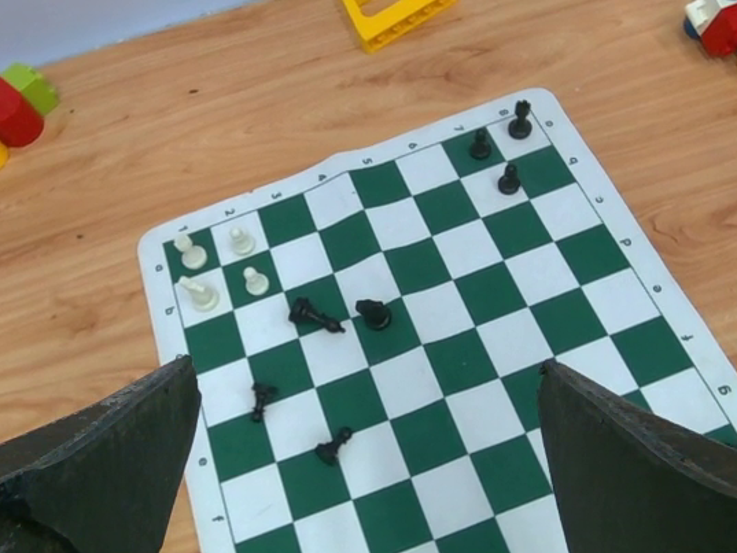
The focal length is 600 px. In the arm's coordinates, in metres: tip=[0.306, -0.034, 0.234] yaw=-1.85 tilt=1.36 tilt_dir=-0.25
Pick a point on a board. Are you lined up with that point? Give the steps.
Board: pixel (408, 535)
Spot straight below the gripper: (427, 504)
Offset right in the picture ≈ -0.011 m
Offset up in the picture ≈ -0.017 m
Picture right, in the arm's axes = (cos(yaw), sin(yaw)) = (cos(-1.85), sin(-1.85)) = (-0.276, -0.961)
Picture up, in the arm's axes = (-sin(yaw), cos(yaw)) = (0.961, -0.276)
Move = offset right × picture right + offset up × picture up = -0.011 × (-0.276, -0.961) + (-0.017) × (0.961, -0.276) = (-0.013, 0.015) m
New position = tip + move = (0.306, -0.034) + (-0.013, 0.015) = (0.293, -0.019) m
Length of the move = √((-0.013)² + 0.015²) = 0.01985 m
Lined up (within 0.02 m)? 0.01985 < 0.02, so yes
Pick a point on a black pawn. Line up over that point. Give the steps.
Black pawn: pixel (522, 126)
Spot straight below the gripper: (427, 504)
Offset right in the picture ≈ 0.081 m
Offset up in the picture ≈ 0.265 m
Picture right, in the arm's axes = (cos(yaw), sin(yaw)) = (cos(-1.85), sin(-1.85)) = (-0.276, -0.961)
Picture up, in the arm's axes = (-sin(yaw), cos(yaw)) = (0.961, -0.276)
Move = offset right × picture right + offset up × picture up = 0.081 × (-0.276, -0.961) + 0.265 × (0.961, -0.276) = (0.232, -0.151) m
New position = tip + move = (0.306, -0.034) + (0.232, -0.151) = (0.538, -0.185) m
Length of the move = √(0.232² + (-0.151)²) = 0.277 m
Lined up before the move (within 0.02 m)? 0.277 ≥ 0.02, so no
